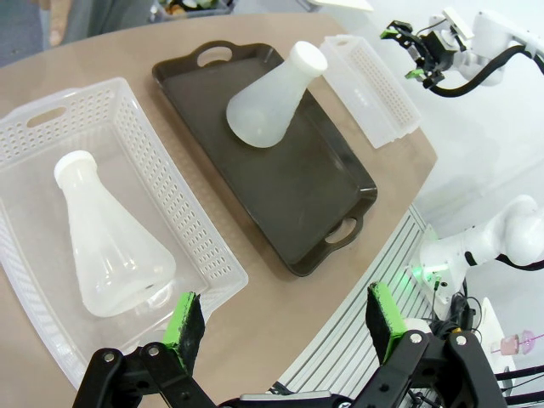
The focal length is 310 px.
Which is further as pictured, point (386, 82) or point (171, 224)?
point (386, 82)

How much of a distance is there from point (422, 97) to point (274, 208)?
123.9cm

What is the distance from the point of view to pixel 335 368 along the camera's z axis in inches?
22.79

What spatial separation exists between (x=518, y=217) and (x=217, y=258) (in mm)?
734

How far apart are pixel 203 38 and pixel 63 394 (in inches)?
23.91

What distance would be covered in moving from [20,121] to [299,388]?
61.9 centimetres

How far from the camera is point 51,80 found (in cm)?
33.8

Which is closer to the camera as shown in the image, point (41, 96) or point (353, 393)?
point (41, 96)

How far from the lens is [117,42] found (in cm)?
41.7

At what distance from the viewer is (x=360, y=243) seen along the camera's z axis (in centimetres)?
54.4

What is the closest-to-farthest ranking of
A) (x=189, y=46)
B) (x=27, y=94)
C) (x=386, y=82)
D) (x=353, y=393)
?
(x=27, y=94), (x=189, y=46), (x=353, y=393), (x=386, y=82)

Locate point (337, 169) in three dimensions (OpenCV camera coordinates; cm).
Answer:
(12.6, -7.3, 57.4)

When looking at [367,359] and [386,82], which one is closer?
[367,359]

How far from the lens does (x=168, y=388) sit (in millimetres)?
81

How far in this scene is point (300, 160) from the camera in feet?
1.740

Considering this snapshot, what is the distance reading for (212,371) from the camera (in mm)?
336

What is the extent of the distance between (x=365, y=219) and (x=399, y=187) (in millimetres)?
178

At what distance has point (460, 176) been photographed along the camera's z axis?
1353 mm

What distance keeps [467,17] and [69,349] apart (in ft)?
5.248

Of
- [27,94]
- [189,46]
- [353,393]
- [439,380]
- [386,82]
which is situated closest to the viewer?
[439,380]

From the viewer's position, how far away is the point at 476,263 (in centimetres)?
72.1

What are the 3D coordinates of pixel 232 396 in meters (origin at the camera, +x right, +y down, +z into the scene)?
(-0.048, 0.236, 0.335)

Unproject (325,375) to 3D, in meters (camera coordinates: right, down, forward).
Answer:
(0.114, 0.343, 0.562)
